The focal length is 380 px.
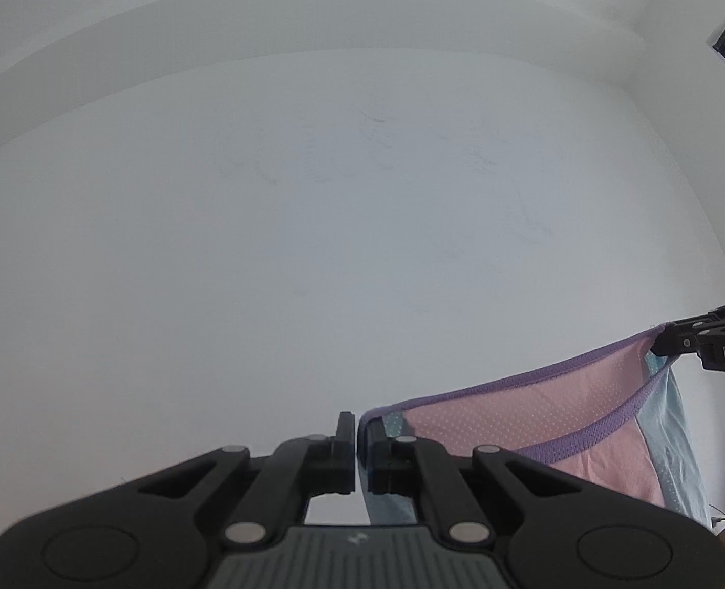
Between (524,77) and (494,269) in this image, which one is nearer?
(494,269)

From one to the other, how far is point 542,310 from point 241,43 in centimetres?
113.1

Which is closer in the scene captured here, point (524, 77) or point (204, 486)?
point (204, 486)

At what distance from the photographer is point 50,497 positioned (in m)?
0.550

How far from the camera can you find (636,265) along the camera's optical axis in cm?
92.8

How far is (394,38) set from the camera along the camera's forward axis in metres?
1.051

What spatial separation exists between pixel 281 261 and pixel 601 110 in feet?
4.522

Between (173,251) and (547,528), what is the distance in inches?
33.62

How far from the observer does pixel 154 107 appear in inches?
35.14

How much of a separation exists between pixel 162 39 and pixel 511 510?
1272mm

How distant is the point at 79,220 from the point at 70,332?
293mm

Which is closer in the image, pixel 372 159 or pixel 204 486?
pixel 204 486

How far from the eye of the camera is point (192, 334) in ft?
2.358

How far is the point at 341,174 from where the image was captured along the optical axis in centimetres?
87.1

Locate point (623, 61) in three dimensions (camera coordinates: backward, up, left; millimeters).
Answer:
(-1172, 1093, -1166)

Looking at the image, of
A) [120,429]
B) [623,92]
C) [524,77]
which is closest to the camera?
[120,429]

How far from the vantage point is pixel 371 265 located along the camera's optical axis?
0.810 m

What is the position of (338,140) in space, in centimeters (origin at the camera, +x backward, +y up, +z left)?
(-90.4, 39.0, 6.0)

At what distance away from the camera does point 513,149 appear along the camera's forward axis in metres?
0.989

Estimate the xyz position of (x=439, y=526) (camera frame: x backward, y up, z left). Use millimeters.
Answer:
(-58, -41, -14)

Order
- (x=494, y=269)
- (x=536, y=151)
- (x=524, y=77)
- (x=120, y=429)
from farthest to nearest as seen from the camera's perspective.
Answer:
(x=524, y=77)
(x=536, y=151)
(x=494, y=269)
(x=120, y=429)

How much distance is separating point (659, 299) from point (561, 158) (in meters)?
0.527

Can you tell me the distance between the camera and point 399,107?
3.188 ft
